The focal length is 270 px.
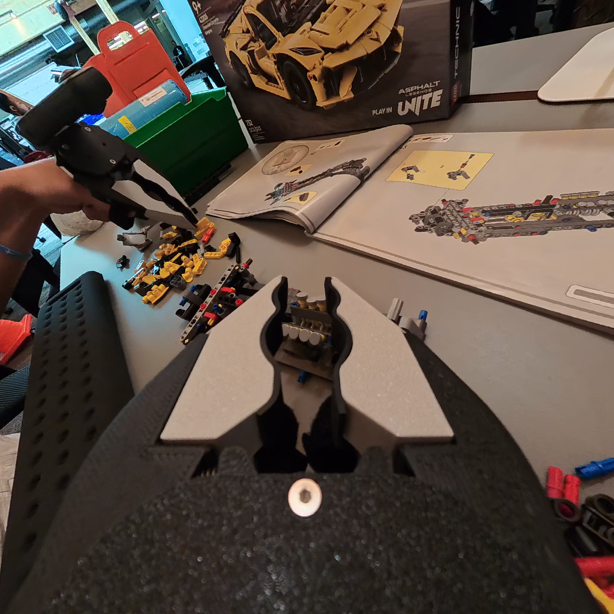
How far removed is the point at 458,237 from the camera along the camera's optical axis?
0.705 ft

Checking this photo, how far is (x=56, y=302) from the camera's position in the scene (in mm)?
395

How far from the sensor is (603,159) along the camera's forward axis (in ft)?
0.68

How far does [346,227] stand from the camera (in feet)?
0.91

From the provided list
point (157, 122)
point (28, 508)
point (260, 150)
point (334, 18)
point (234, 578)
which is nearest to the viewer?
point (234, 578)

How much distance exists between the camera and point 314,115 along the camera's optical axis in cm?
43.7

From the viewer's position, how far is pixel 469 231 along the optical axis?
214mm

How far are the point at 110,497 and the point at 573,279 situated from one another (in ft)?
0.76

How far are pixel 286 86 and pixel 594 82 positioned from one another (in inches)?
14.66

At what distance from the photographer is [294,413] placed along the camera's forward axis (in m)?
0.18

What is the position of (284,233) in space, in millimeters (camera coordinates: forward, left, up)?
(321, 25, 86)

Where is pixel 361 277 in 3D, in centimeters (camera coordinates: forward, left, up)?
(23.3, -4.7, 2.6)

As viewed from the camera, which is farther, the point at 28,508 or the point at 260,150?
the point at 260,150

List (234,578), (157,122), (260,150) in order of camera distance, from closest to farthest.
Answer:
(234,578) → (260,150) → (157,122)

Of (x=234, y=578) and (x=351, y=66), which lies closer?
(x=234, y=578)

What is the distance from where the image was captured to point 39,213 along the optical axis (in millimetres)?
341

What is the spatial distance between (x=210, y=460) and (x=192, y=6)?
0.63m

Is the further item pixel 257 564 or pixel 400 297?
pixel 400 297

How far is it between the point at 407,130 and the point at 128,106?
1.16 meters

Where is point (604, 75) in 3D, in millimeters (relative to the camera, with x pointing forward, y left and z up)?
(266, -293, 228)

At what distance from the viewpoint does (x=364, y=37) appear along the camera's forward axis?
0.32 meters

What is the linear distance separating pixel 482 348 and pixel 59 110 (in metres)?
0.42
